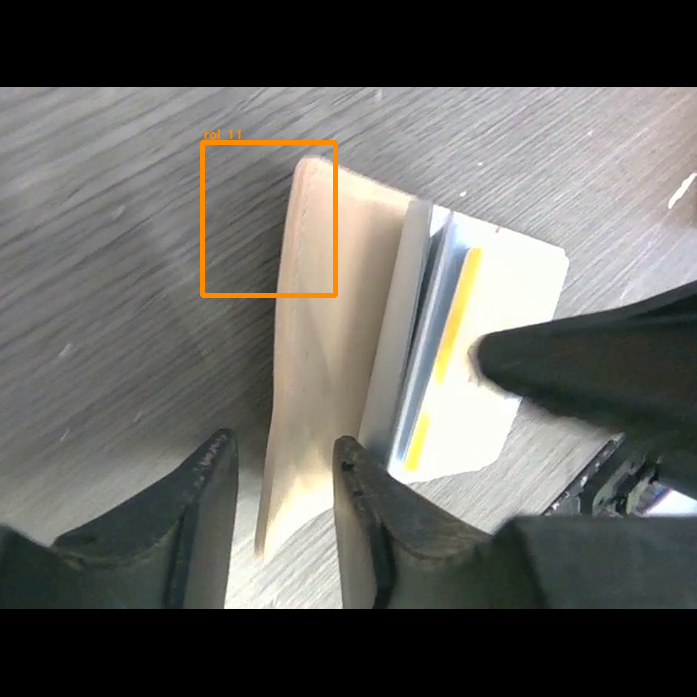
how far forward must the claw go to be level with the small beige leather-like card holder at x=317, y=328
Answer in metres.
Around 0.022 metres
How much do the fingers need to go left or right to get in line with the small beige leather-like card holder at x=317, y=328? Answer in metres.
Right: 0.010 metres
